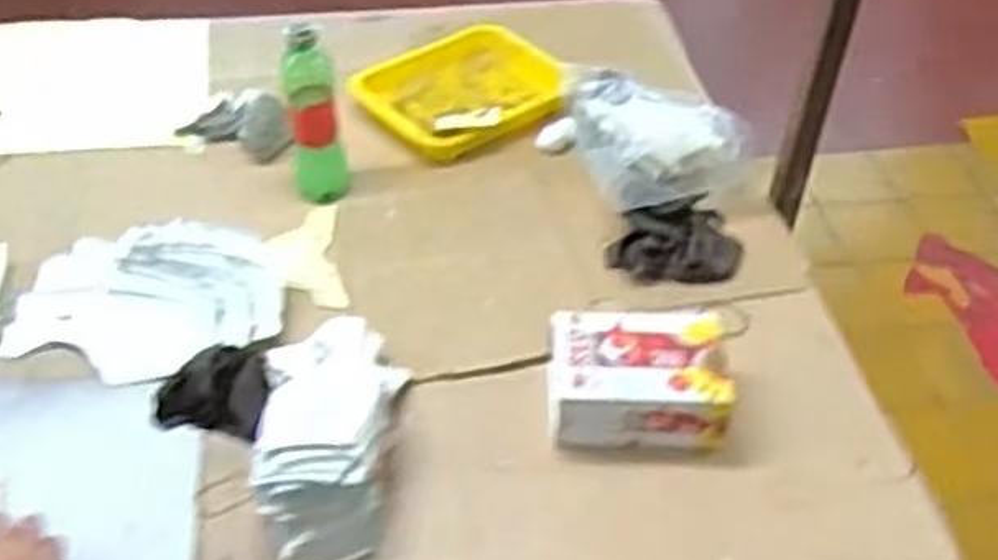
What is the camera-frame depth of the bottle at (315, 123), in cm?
117.7
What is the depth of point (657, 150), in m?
1.218
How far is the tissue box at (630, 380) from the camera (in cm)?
99.2
